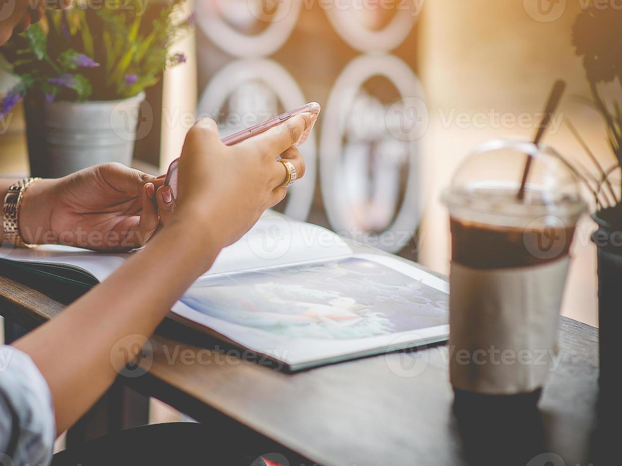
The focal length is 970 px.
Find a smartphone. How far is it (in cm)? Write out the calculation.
Position in the image: (248, 135)
Endpoints: (164, 180), (319, 105)
Size in the image = √((319 - 164)² + (180 - 105)²) = 172 px
True size ≈ 13.8 cm
Depth = focal length · true size / size in the image = 970 · 13.8 / 172 = 77.8 cm
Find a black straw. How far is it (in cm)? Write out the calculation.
Position in the image: (543, 129)
Endpoints: (518, 200), (561, 80)
Size in the image = √((561 - 518)² + (200 - 80)²) = 127 px
True size ≈ 8.1 cm
Depth = focal length · true size / size in the image = 970 · 8.1 / 127 = 61.9 cm
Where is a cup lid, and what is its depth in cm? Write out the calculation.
Position in the image: (503, 183)
Endpoints: (450, 185), (578, 186)
Size in the image = √((578 - 450)² + (186 - 185)²) = 128 px
True size ≈ 8.1 cm
Depth = focal length · true size / size in the image = 970 · 8.1 / 128 = 61.4 cm
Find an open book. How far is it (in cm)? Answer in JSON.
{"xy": [288, 294], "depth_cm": 78.2}
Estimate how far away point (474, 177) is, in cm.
63.5
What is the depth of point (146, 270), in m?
0.66
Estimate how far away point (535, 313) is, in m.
0.61
